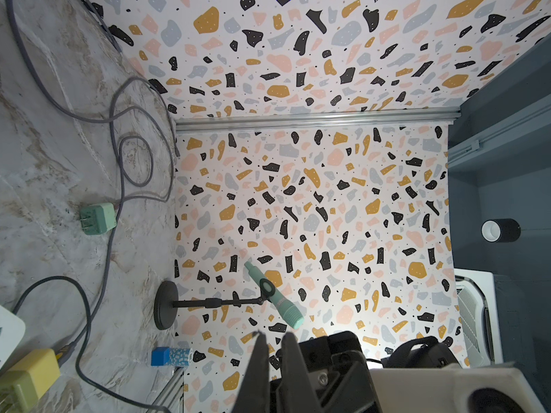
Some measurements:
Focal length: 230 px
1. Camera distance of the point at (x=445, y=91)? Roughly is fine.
It's 28 in away.
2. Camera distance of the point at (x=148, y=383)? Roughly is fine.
It's 20 in away.
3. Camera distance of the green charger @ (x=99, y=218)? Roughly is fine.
It's 14 in away.
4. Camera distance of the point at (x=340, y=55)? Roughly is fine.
It's 22 in away.
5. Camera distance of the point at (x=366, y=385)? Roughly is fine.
It's 5 in away.
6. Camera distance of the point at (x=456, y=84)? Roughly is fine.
It's 27 in away.
